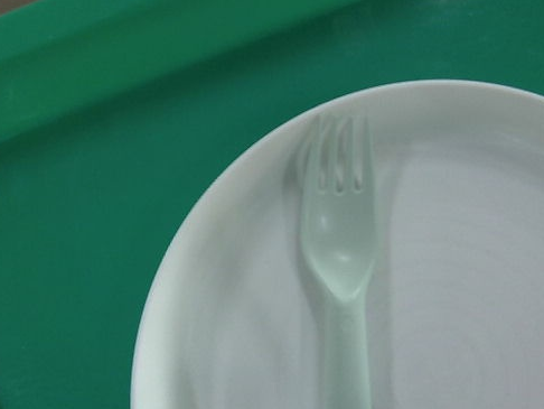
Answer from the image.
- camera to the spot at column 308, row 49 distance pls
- approx. 7.1 inches
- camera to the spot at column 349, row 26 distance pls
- approx. 7.1 inches
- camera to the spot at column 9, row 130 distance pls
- approx. 7.0 inches
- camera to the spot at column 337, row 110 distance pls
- approx. 6.1 inches
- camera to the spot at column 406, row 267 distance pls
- approx. 6.5 inches
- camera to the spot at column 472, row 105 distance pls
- approx. 6.1 inches
